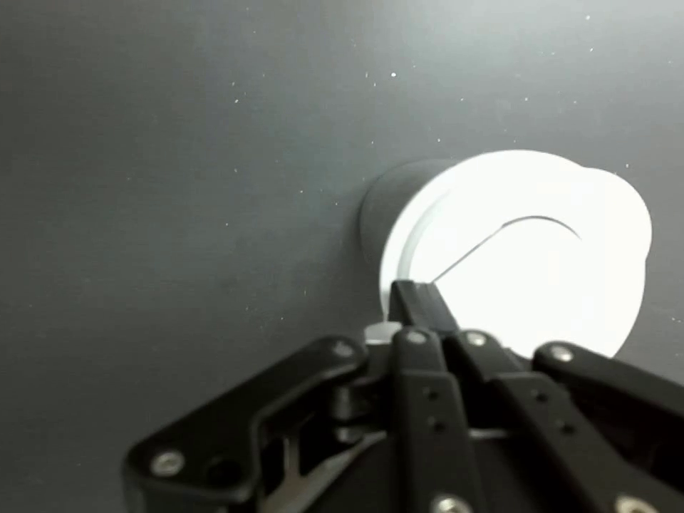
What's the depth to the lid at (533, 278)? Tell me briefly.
It's 6.7 inches away.

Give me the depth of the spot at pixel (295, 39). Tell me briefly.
Its depth is about 15.4 inches.

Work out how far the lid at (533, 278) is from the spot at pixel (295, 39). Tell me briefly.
Roughly 11.6 inches.

